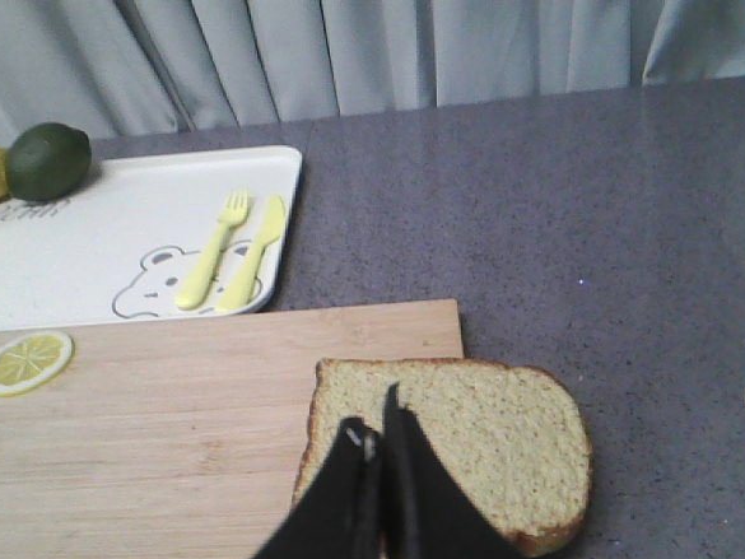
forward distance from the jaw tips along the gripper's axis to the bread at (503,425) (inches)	7.0
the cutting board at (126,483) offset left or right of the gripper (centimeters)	left by 13.3
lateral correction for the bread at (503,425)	right
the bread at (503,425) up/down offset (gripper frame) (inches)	down by 4.2
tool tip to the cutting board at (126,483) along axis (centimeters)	18.1
